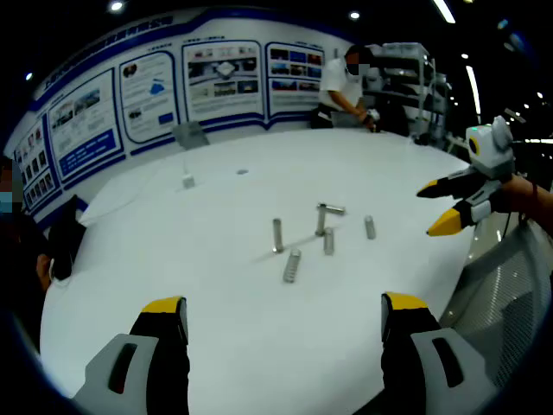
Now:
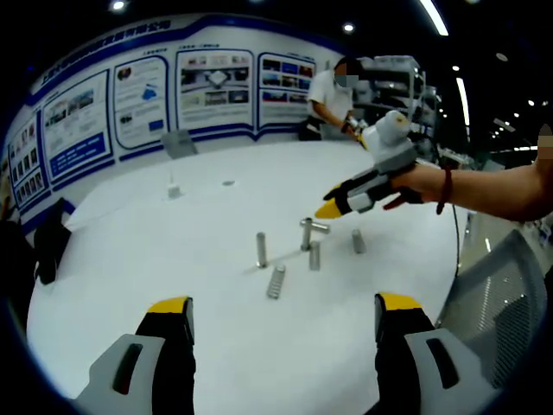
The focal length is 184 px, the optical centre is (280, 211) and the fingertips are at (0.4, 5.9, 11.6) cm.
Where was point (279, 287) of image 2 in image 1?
[294, 271]
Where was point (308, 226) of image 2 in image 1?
[323, 211]
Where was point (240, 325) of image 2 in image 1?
[256, 310]
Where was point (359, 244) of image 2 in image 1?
[371, 230]
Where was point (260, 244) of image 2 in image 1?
[276, 229]
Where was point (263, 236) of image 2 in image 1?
[279, 221]
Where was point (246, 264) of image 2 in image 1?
[261, 250]
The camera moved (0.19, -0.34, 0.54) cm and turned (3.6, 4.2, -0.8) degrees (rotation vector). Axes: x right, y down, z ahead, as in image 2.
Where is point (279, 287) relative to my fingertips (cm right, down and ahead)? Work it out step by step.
In image 1: (294, 271)
Lens distortion: small
Without the rotation = (294, 271) rotated by (-3.6, -4.2, 0.8) degrees = (280, 284)
Parallax in y = 284 - 287 = -3 px, too small to triangulate
Depth by eye ≈ 23.4 cm
Right of the camera ≈ -0.1 cm
Down from the camera ≈ 10.2 cm
From the fingertips = (right, down, depth) - fingertips = (-0.1, 10.2, 23.4) - (0.4, 5.9, 11.6) = (-0.5, 4.3, 11.8) cm
Between the fingers? no
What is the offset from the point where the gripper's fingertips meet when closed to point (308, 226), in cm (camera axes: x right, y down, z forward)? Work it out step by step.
In image 1: (323, 211)
Lens distortion: small
Without the rotation = (323, 211) rotated by (-3.6, -4.2, 0.8) degrees = (309, 223)
Parallax in y = 223 - 226 = -3 px, too small to triangulate
Depth by eye ≈ 27.8 cm
Right of the camera ≈ 4.4 cm
Down from the camera ≈ 2.2 cm
From the fingertips = (right, down, depth) - fingertips = (4.4, 2.2, 27.8) - (0.4, 5.9, 11.6) = (4.0, -3.7, 16.2) cm
Between the fingers? no
